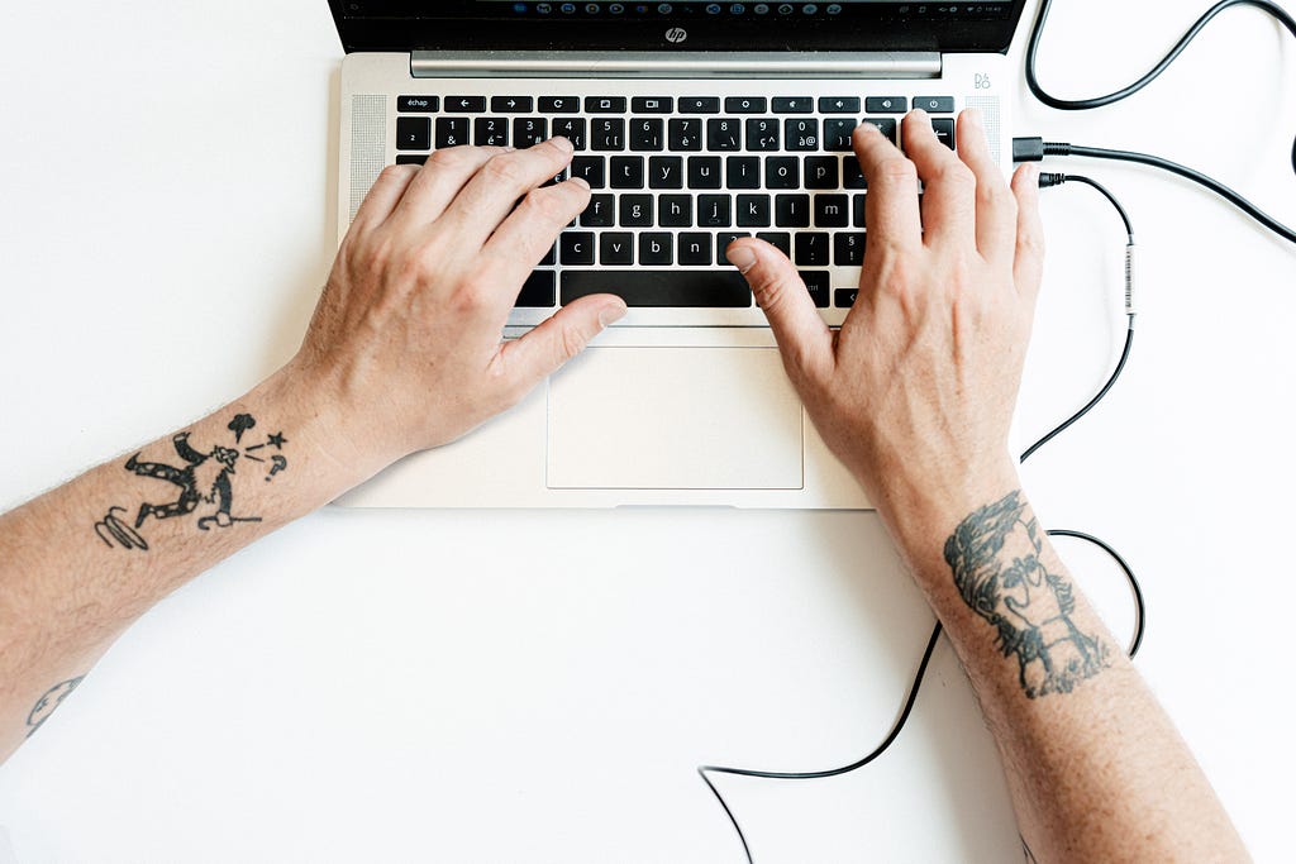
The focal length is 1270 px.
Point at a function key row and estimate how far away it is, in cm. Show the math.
Location: (668, 104)
Opposite edges: (396, 104), (953, 104)
Apparent span = 953 - 396 = 557 px
Physical span ≈ 27.3 cm
Distance = focal length * physical span / apparent span = 1270 * 27.3 / 557 = 62.2 cm
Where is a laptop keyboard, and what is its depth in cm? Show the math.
Location: (687, 186)
Opposite edges: (399, 160), (952, 148)
Apparent span = sqrt((952 - 399)^2 + (160 - 148)^2) = 553 px
Physical span ≈ 26.9 cm
Distance = focal length * physical span / apparent span = 1270 * 26.9 / 553 = 61.8 cm
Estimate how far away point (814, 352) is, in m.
0.599
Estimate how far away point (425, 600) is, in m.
0.629
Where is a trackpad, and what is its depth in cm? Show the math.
Location: (676, 420)
Opposite edges: (548, 423), (800, 420)
Apparent span = sqrt((800 - 548)^2 + (423 - 420)^2) = 252 px
Physical span ≈ 12.2 cm
Distance = focal length * physical span / apparent span = 1270 * 12.2 / 252 = 61.5 cm
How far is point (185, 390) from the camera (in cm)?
63.9
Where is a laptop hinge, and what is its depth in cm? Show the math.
Location: (670, 62)
Opposite edges: (410, 62), (938, 66)
Apparent span = sqrt((938 - 410)^2 + (66 - 62)^2) = 528 px
Physical span ≈ 25.9 cm
Distance = focal length * physical span / apparent span = 1270 * 25.9 / 528 = 62.3 cm
